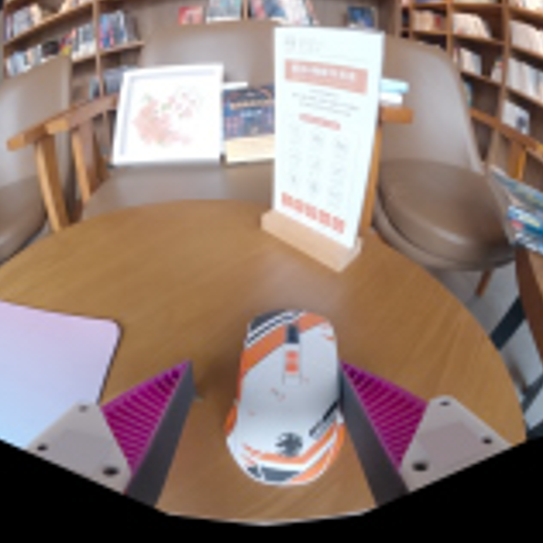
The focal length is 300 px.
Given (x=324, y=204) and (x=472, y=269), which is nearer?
(x=324, y=204)

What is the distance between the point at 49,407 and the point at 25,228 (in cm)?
60.1

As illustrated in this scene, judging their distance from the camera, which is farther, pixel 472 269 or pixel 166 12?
pixel 166 12

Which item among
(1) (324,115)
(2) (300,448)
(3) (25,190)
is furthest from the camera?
(3) (25,190)

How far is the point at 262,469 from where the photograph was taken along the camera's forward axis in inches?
5.25

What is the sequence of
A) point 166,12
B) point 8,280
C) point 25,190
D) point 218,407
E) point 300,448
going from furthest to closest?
point 166,12
point 25,190
point 8,280
point 218,407
point 300,448

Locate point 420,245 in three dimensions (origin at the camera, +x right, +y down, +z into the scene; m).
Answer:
(0.306, -0.049, 0.560)

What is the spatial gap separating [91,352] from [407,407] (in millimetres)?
222

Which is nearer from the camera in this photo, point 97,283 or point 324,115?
point 324,115

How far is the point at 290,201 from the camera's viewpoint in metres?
0.306

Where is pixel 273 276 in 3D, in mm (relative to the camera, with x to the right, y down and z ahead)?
(2, 5, 277)

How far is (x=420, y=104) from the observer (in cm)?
73.5

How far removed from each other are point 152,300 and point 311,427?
0.179 metres

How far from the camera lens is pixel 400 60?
26.83 inches

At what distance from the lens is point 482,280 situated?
93.0 cm

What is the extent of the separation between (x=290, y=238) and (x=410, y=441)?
24.8cm

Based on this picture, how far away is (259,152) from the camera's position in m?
0.702

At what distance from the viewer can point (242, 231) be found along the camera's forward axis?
0.326 meters

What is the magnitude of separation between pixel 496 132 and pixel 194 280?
235.9 cm

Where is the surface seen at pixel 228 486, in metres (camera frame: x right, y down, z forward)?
(-0.025, 0.131, 0.145)

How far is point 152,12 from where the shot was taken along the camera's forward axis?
1.195 metres

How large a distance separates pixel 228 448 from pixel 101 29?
1.936m

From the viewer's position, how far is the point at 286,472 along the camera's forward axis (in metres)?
0.132
